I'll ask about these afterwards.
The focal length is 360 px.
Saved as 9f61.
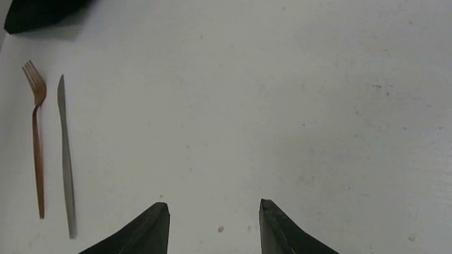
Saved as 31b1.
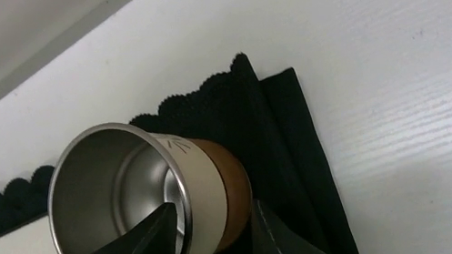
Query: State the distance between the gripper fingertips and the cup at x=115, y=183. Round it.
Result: 0.07 meters
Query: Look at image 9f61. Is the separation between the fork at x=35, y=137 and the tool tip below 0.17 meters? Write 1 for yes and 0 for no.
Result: 0
